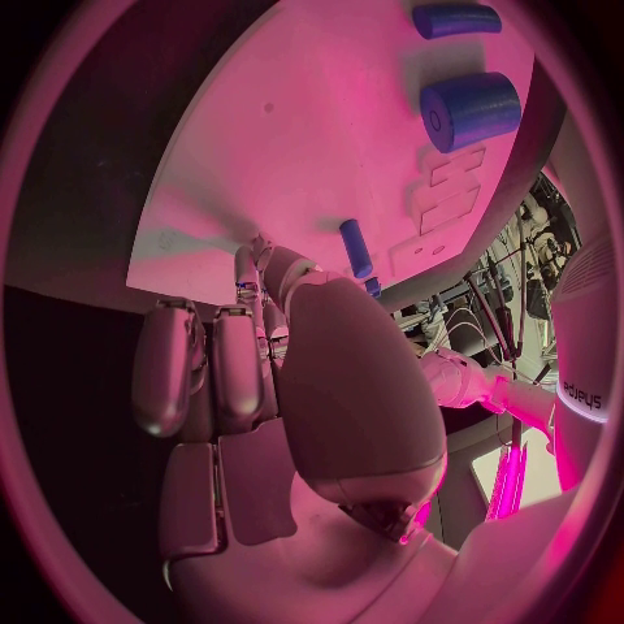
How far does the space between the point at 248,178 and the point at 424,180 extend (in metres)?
0.139

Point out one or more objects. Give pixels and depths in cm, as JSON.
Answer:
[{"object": "short blue peg", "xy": [354, 246], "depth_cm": 12.8}]

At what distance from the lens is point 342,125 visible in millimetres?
75

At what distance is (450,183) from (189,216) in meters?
0.205

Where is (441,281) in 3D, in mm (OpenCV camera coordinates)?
(424, -73, 452)

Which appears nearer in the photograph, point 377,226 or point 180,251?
point 180,251

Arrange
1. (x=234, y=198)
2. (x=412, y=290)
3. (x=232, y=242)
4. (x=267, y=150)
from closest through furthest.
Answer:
(x=267, y=150) < (x=234, y=198) < (x=232, y=242) < (x=412, y=290)

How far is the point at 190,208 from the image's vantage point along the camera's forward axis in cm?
9.4

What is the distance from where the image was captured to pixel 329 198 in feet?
0.398

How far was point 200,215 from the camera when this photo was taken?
10.2 cm

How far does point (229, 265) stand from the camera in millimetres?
163

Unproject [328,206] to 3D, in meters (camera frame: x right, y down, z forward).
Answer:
(0.017, -0.066, 0.128)

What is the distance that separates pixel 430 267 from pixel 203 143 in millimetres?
389

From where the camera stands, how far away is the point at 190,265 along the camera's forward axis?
14.2 cm

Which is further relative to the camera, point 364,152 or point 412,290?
point 412,290

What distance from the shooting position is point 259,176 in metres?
0.093

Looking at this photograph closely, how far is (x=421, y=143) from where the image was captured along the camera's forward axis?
0.085 m

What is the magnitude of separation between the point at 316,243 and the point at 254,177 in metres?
0.087
